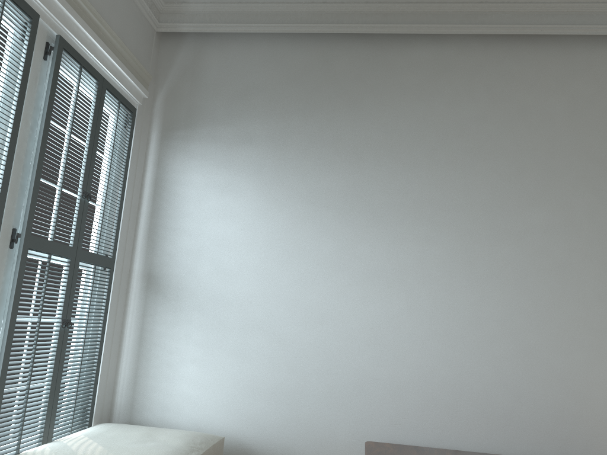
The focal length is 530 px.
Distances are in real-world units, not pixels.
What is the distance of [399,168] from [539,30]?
1221 millimetres

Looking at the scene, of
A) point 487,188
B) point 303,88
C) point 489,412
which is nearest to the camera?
point 489,412

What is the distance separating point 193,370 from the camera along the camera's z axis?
3.22m

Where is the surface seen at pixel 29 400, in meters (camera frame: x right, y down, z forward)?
(-1.27, 0.80, 2.43)

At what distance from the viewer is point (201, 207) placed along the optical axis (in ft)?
11.2

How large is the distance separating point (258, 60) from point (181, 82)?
56 cm

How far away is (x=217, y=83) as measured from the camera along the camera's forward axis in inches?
141

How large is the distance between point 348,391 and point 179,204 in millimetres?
1591

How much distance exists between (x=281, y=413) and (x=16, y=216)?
1800 mm

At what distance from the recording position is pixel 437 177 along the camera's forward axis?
328 centimetres

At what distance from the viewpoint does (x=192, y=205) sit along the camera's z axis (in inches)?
135

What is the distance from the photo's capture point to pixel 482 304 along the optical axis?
3102 millimetres

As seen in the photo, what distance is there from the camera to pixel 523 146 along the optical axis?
325cm

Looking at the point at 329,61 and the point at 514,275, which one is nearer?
the point at 514,275

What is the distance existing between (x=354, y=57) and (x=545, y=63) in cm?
121

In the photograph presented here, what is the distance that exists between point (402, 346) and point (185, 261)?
4.75 feet

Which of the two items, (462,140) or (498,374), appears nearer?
(498,374)

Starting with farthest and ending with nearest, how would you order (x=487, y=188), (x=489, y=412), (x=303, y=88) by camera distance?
(x=303, y=88) → (x=487, y=188) → (x=489, y=412)

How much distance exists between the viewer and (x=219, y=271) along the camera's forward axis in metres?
3.32

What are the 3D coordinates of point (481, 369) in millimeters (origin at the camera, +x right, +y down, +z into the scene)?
(1028, 823, 3034)

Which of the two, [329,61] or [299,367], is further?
[329,61]

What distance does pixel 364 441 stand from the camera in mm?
3032

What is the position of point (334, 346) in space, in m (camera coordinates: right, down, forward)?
(0.19, 0.72, 3.15)
